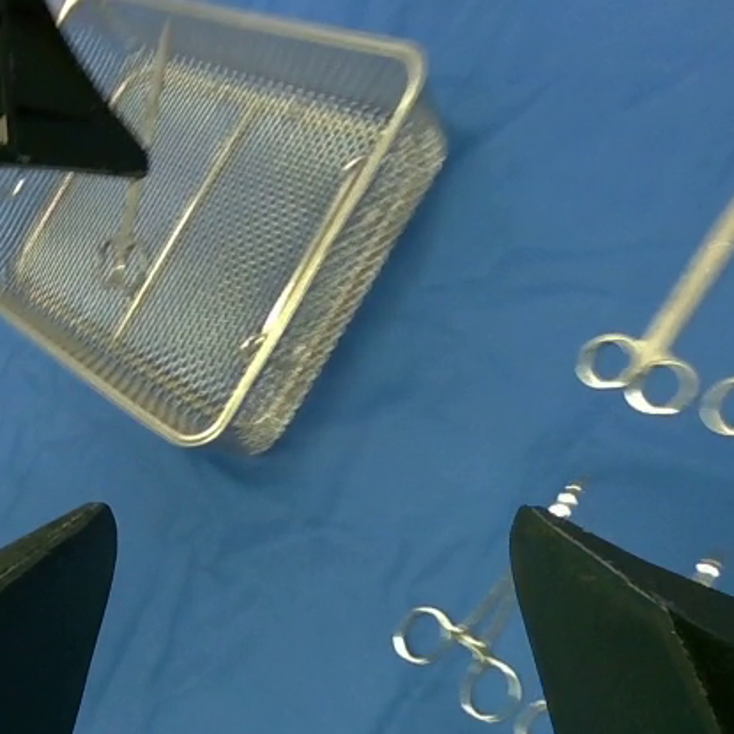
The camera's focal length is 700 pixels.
How far the fingers are from the blue cloth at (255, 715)?
=> roughly 27 cm
Which way is the instrument at (648, 352), left or right of the gripper jaws?
=> right
Is the instrument at (648, 352) still farther away than 37 cm along the line the tool tip is pointing? Answer yes or no.
=> no
